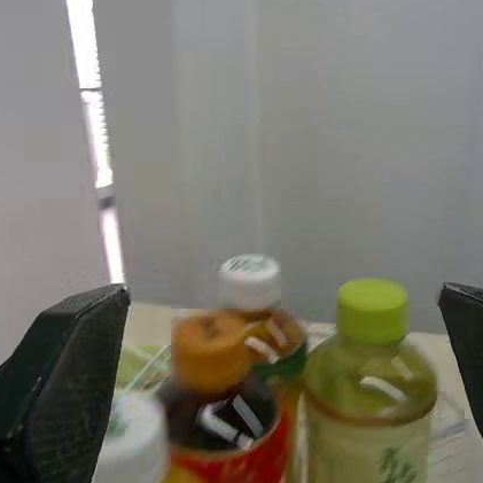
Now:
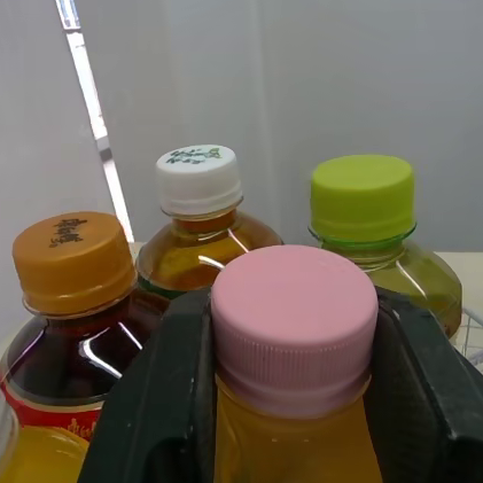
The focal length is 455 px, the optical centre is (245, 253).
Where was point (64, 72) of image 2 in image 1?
[76, 128]
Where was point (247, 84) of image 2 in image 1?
[242, 153]
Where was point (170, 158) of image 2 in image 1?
[231, 267]
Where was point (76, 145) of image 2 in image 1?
[79, 194]
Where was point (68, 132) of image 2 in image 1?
[73, 182]
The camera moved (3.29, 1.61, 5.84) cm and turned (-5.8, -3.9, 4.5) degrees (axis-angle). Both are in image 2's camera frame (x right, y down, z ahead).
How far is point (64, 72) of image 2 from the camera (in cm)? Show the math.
Same point in image 1: (76, 128)
Lens distortion: small
Corrected for the turn = (76, 128) rotated by (5.8, 3.9, -4.5) degrees = (95, 93)
Shift in x = 95 - 64 = 31 px
Pixels from centre = 95 - 245 = -150 px
Depth = (focal length * move right - pixels from centre * move ahead) / shift = (455 * 3.29 - (-150) * 5.84) / 31 = (1496.95 - (-876)) / 31 = 2372.95 / 31 = 76.5 cm
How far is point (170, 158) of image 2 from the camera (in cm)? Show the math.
Same point in image 1: (231, 267)
Lens distortion: small
Corrected for the turn = (231, 267) rotated by (5.8, 3.9, -4.5) degrees = (261, 221)
Shift in x = 261 - 170 = 91 px
Pixels from centre = 261 - 245 = 16 px
Depth = (focal length * move right - pixels from centre * move ahead) / shift = (455 * 3.29 - 16 * 5.84) / 91 = (1496.95 - 93.44) / 91 = 1403.51 / 91 = 15.4 cm
